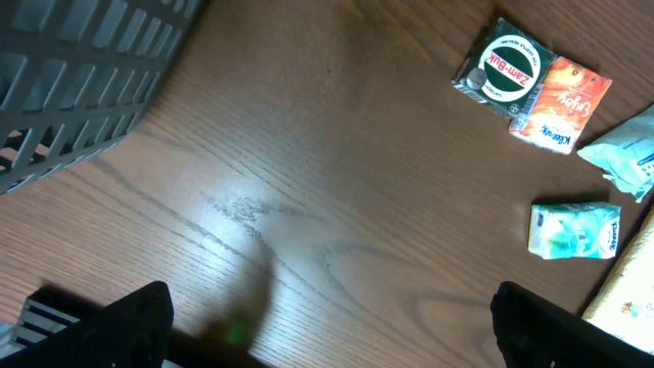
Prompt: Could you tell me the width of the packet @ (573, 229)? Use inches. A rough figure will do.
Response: 2 inches

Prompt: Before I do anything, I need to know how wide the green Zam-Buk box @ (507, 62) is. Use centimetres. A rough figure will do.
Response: 7 centimetres

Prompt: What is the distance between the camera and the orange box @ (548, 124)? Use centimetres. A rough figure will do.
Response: 30 centimetres

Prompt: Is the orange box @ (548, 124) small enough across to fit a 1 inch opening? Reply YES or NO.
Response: NO

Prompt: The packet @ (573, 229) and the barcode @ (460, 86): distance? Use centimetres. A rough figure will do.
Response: 18 centimetres

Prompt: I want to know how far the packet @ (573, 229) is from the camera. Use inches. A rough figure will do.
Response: 13 inches

